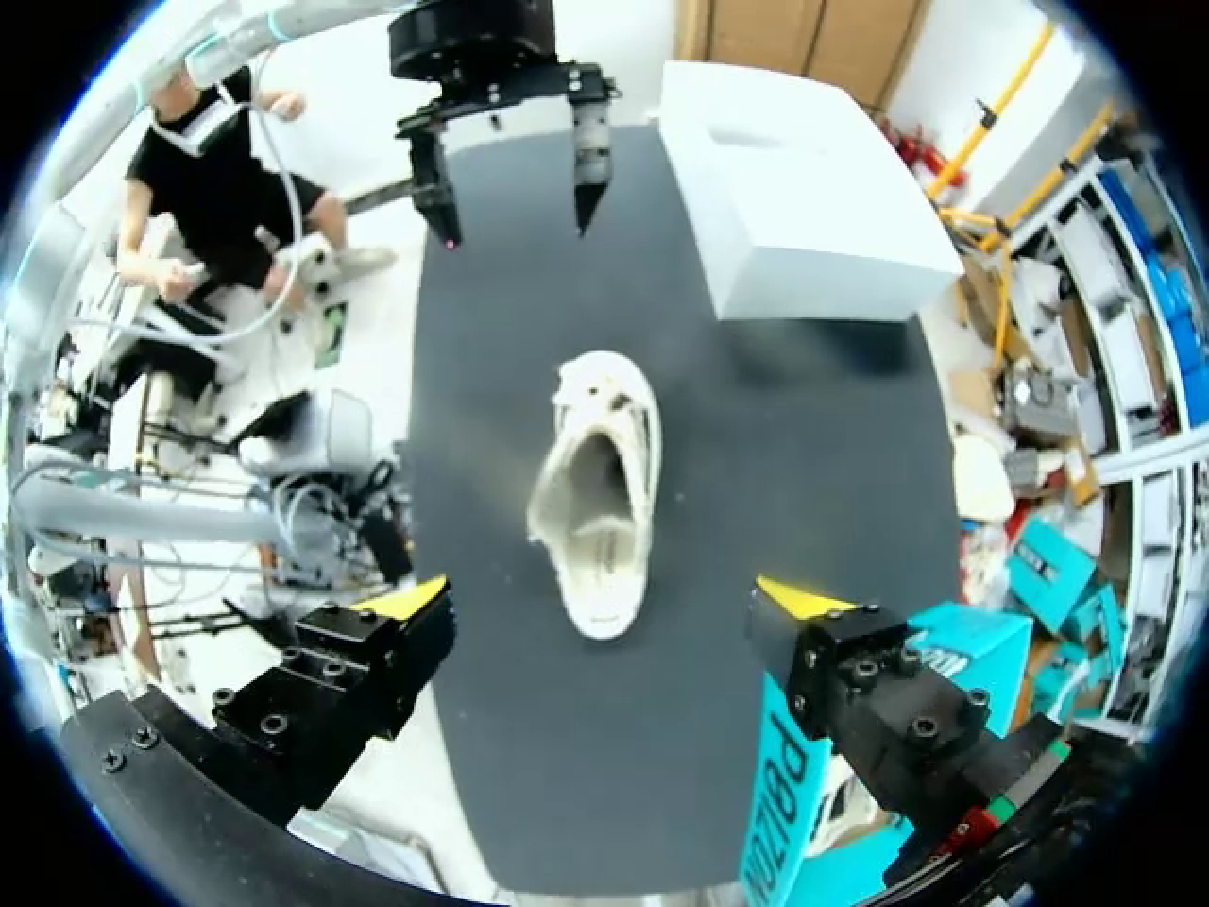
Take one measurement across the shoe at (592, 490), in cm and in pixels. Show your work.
True size ~ 25.8 cm
Opposite edges: (577, 628), (609, 352)
Size in pixels = sqrt((609 - 577)**2 + (628 - 352)**2) = 278 px
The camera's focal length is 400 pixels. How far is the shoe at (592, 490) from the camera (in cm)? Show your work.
Depth = focal length * true size / size in pixels = 400 * 25.8 / 278 = 37.1 cm
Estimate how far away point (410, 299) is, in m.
1.25
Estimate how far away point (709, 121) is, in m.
0.46
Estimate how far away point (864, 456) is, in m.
0.39
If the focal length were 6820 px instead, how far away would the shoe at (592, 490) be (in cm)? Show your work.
Depth = focal length * true size / size in pixels = 6820 * 25.8 / 278 = 632.9 cm
